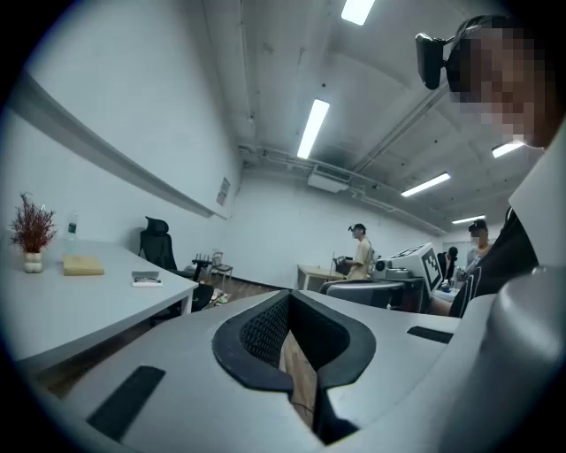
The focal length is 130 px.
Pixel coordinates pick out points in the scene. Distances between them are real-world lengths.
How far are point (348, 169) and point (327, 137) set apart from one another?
117.0cm

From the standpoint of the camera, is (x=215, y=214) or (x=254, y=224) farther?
(x=254, y=224)

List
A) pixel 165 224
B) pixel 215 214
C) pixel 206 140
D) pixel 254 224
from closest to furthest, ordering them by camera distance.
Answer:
pixel 165 224, pixel 206 140, pixel 215 214, pixel 254 224

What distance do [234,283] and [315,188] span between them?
3145 mm

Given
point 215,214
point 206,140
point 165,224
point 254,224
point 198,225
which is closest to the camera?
point 165,224

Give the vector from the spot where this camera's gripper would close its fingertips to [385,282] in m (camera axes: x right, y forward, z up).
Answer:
(0.126, 0.039, -0.024)

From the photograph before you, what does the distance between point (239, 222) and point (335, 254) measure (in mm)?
2617

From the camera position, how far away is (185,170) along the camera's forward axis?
138.0 centimetres

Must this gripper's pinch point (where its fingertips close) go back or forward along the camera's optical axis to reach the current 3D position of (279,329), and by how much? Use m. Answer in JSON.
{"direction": "back", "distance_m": 0.032}

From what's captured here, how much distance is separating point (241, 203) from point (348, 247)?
307.4cm

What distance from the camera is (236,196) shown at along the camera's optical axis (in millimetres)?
3288

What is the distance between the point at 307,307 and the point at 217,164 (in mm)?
2609

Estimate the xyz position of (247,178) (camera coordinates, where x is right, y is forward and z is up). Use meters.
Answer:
(-1.037, 3.374, 1.261)

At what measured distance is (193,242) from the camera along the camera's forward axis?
211.8 centimetres

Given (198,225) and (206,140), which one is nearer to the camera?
(206,140)

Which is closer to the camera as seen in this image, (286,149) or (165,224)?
(165,224)

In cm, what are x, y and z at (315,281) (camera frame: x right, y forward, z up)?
(68.2, 298.1, -132.3)

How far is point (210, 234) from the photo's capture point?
2.645 m

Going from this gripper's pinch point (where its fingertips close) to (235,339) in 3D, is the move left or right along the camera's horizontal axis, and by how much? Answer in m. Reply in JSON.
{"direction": "left", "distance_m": 0.030}

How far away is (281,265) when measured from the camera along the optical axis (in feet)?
10.547

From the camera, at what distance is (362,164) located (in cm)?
265.1

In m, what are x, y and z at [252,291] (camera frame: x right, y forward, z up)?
(-0.726, 2.669, -1.420)

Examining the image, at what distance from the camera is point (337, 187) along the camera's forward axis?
123.47 inches

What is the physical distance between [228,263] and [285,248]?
1448mm

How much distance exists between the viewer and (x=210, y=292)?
49.16 inches

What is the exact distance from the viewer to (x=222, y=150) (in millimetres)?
2104

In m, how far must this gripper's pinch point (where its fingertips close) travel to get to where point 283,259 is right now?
3.224
